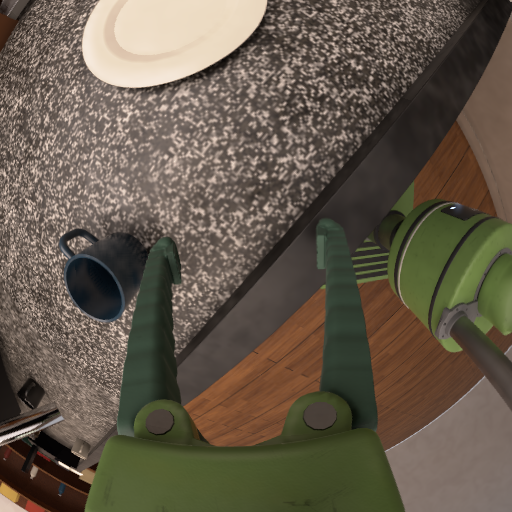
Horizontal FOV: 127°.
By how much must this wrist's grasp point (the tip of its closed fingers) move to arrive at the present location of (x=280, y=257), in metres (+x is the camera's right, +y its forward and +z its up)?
(0.037, 0.026, -0.013)

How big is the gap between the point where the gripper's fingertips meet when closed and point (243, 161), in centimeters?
10.2

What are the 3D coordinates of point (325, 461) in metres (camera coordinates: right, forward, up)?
(0.014, 0.032, -0.042)

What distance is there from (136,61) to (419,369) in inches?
141.27

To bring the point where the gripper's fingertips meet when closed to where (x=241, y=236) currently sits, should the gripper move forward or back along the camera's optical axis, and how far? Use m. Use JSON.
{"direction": "forward", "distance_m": 0.057}

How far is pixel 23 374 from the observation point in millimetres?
450

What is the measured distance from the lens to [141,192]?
0.859ft

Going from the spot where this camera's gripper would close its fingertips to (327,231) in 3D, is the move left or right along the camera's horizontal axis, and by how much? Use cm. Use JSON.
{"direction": "right", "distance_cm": 7.5}

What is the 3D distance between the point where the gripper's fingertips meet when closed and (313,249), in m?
0.08

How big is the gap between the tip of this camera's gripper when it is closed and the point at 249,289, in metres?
0.07

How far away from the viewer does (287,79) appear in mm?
216

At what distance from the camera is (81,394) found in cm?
45.0

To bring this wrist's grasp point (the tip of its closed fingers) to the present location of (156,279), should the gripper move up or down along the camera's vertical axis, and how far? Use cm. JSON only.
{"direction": "down", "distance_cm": 2.7}

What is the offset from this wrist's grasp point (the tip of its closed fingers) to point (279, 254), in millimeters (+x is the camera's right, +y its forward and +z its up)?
(36, 29, -9)

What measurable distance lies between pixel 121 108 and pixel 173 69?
0.278 ft

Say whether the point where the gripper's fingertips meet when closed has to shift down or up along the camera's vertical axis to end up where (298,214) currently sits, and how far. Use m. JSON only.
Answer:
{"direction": "up", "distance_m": 0.041}

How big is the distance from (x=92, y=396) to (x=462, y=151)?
2698 millimetres

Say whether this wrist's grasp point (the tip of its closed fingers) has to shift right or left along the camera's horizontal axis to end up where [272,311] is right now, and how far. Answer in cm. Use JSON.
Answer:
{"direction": "right", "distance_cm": 3.1}

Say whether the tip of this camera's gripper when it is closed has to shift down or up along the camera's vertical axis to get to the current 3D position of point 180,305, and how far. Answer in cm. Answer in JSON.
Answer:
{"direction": "down", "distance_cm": 8.5}

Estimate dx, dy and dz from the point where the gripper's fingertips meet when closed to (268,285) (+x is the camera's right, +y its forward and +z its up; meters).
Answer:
(0.024, 0.040, -0.046)
